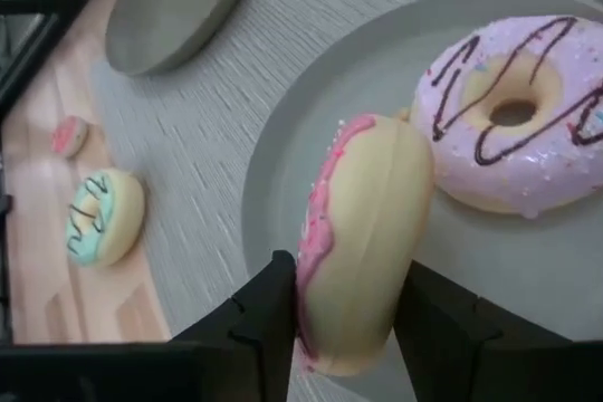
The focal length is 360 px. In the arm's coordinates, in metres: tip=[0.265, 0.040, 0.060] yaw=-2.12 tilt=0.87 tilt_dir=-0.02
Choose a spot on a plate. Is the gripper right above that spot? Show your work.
Plate: pixel (565, 267)
Where the gripper would land: (342, 265)
Error right in the image ~ 0.061 m
Error up in the image ~ 0.004 m
Image right, in the arm's axes = (cos(yaw), sin(yaw)) = (cos(-2.12), sin(-2.12)) = (-0.522, -0.853)
Image up, in the arm's axes = (-sin(yaw), cos(yaw)) = (0.853, -0.522)
Move = error right * image right + error up * image up = 0.061 * (-0.522, -0.853) + 0.004 * (0.853, -0.522) = (-0.028, -0.054) m
Goal = tip + move = (0.265, 0.040) + (-0.028, -0.054) = (0.237, -0.014) m
Distance to move = sqrt((-0.028)**2 + (-0.054)**2) = 0.061 m
Lined up (within 0.02 m)? 0.061 >= 0.02, so no
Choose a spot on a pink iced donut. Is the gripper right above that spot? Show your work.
Pink iced donut: pixel (72, 132)
Where the gripper would land: (342, 265)
Error right in the image ~ -0.341 m
Error up in the image ~ 0.188 m
Image right, in the arm's axes = (cos(yaw), sin(yaw)) = (cos(-2.12), sin(-2.12)) = (-0.522, -0.853)
Image up, in the arm's axes = (-sin(yaw), cos(yaw)) = (0.853, -0.522)
Move = error right * image right + error up * image up = -0.341 * (-0.522, -0.853) + 0.188 * (0.853, -0.522) = (0.338, 0.193) m
Goal = tip + move = (0.265, 0.040) + (0.338, 0.193) = (0.603, 0.233) m
Distance to move = sqrt(0.338**2 + 0.193**2) = 0.389 m
Lined up (within 0.02 m)? 0.389 >= 0.02, so no
